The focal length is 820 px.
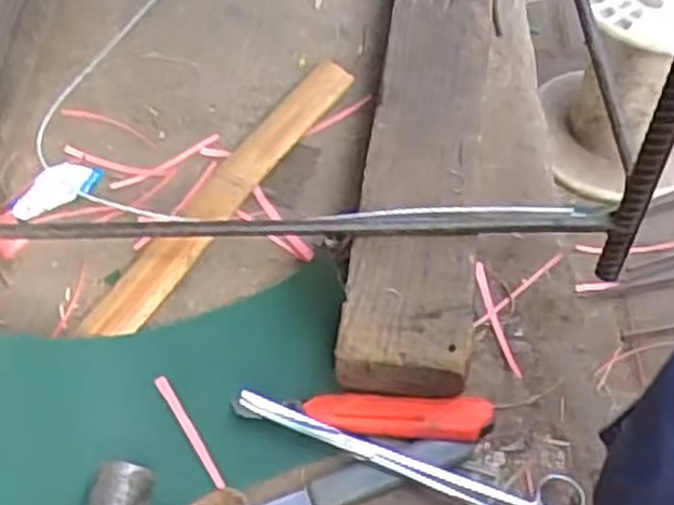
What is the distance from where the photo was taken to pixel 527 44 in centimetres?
83.9

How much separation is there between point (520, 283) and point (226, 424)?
0.266 metres

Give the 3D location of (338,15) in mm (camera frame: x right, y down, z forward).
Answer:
(2, -260, 885)

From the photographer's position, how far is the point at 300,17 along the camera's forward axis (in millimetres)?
888

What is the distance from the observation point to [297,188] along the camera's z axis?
738mm

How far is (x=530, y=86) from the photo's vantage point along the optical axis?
0.818m

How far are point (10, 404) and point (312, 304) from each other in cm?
23.2

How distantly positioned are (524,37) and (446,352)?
1.359 feet

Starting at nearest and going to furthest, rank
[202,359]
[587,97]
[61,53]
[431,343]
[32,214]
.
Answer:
[431,343], [202,359], [32,214], [61,53], [587,97]

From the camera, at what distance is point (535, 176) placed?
75.8 cm

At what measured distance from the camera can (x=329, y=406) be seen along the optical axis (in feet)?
1.970

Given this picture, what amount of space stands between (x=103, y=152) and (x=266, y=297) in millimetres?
245

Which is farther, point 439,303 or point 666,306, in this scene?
point 666,306

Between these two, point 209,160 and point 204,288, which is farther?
point 209,160

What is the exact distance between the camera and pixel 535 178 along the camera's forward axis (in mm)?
757

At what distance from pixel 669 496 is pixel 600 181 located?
674 mm

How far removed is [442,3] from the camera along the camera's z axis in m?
0.798

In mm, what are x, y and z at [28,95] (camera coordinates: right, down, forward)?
(-316, -162, 834)

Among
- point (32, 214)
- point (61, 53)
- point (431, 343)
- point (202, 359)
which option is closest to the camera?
point (431, 343)

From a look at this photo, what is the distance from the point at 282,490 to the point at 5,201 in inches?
14.86

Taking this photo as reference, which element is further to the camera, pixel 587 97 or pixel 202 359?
pixel 587 97

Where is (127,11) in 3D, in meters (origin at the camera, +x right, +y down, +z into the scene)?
(-0.240, -0.278, 0.929)

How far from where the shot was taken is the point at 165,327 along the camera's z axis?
0.657m
